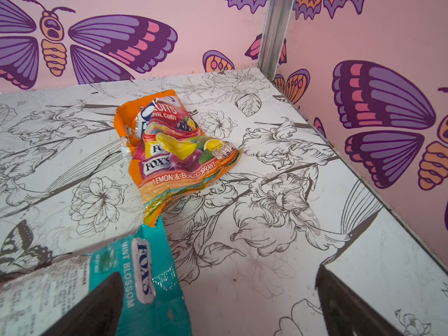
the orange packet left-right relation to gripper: left
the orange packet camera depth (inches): 7.8
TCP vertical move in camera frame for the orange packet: up
